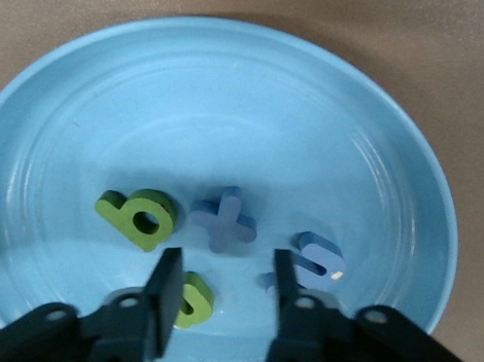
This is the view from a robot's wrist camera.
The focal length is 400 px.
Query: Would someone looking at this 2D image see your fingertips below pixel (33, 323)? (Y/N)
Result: N.
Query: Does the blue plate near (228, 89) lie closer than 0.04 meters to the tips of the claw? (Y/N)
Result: N.
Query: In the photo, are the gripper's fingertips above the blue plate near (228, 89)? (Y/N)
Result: N.
